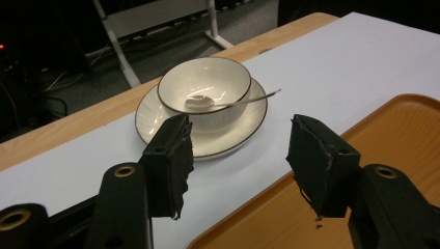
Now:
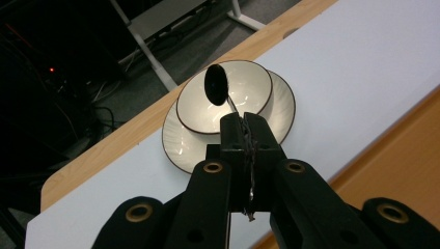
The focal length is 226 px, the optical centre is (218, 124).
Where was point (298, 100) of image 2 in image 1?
[269, 103]
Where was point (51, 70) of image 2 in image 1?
[1, 46]
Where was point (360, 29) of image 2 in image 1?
[324, 57]
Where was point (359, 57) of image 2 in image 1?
[321, 78]
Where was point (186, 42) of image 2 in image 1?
[160, 49]
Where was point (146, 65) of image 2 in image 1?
[114, 64]
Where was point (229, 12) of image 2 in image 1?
[207, 31]
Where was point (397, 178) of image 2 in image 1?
hidden
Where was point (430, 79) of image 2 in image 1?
[372, 102]
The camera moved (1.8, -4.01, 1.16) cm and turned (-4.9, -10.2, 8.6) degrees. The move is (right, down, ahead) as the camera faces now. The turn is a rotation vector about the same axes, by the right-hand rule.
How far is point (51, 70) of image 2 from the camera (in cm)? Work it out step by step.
Same point in image 1: (1, 46)
Lens distortion: small
Corrected for the turn = (1, 46) rotated by (4.9, 10.2, -8.6) degrees = (55, 64)
Shift in y = 64 - 70 = -6 px, too small to triangulate
Depth by eye ≈ 157.4 cm
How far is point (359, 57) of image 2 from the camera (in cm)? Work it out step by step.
Same point in image 1: (321, 78)
Lens distortion: small
Corrected for the turn = (321, 78) rotated by (4.9, 10.2, -8.6) degrees = (367, 31)
Shift in y = 31 - 57 = -26 px
Pixels from centre = 31 - 124 = -93 px
Depth = (focal length × move down - pixels from centre × move ahead) / shift = (226 × (-4.01) - (-93) × 1.16) / (-26) = (-906.26 - (-107.88)) / (-26) = -798.38 / (-26) = 30.7 cm
